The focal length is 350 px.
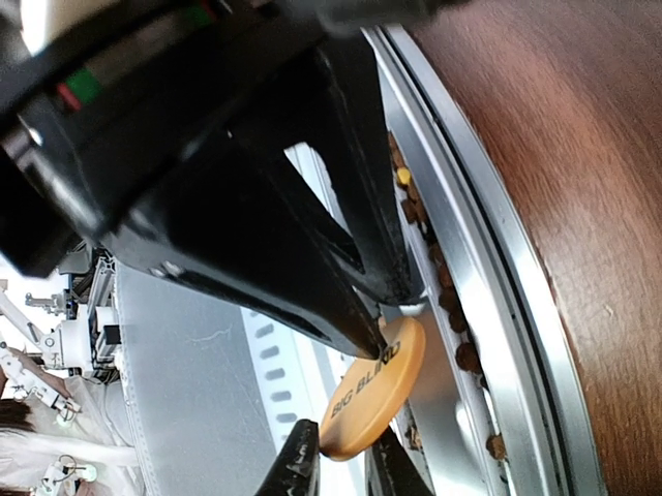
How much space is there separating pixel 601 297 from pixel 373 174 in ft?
0.217

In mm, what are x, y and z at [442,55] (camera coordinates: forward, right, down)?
(108, 37, -67)

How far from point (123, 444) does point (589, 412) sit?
812 mm

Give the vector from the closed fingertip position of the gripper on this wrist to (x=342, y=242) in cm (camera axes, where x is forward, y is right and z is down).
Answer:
(0.4, 0.0, -5.6)

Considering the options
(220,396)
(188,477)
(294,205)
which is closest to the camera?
(294,205)

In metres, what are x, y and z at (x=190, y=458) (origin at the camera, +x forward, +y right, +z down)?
(0.243, -0.123, 0.181)

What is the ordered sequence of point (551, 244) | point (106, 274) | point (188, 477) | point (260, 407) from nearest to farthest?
point (551, 244) → point (260, 407) → point (188, 477) → point (106, 274)

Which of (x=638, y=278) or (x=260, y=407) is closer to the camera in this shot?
(x=638, y=278)

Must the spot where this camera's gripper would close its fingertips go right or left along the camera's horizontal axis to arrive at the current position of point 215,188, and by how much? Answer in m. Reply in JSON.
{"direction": "left", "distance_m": 0.019}

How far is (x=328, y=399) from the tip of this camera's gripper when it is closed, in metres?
0.043

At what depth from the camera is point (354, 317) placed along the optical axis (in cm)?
8.2

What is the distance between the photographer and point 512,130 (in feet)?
0.297

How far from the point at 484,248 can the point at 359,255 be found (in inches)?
1.50

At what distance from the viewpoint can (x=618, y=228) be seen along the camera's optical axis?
0.069 metres

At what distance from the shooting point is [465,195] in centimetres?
10.4

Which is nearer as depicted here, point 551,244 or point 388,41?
point 551,244

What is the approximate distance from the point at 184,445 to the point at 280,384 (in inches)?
7.06

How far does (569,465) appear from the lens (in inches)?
2.78

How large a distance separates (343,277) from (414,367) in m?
0.030

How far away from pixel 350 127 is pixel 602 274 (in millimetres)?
72

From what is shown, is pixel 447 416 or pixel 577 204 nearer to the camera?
pixel 577 204

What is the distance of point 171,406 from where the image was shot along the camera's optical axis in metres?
0.272

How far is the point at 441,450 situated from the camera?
10.0cm

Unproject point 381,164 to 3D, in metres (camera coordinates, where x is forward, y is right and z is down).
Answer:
(0.079, 0.010, -0.018)

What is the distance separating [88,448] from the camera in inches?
20.77

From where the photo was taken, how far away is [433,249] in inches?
4.41

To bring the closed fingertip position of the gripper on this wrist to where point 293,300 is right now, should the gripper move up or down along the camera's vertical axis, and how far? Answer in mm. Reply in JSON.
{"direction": "up", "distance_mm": 44}
